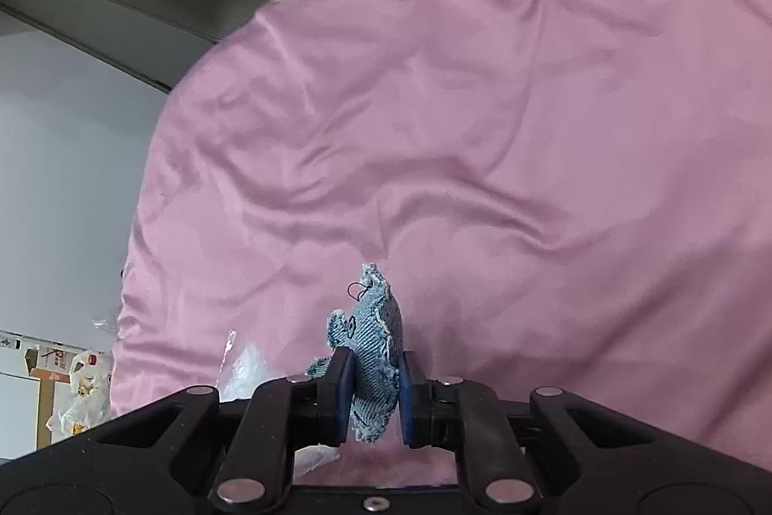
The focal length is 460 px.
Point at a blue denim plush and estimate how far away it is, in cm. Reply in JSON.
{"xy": [371, 330], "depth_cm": 13.8}
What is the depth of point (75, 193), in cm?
118.8
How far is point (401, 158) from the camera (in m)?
0.246
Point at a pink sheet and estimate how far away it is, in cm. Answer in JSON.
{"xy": [573, 105], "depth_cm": 18.7}
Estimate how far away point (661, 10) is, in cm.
15.9
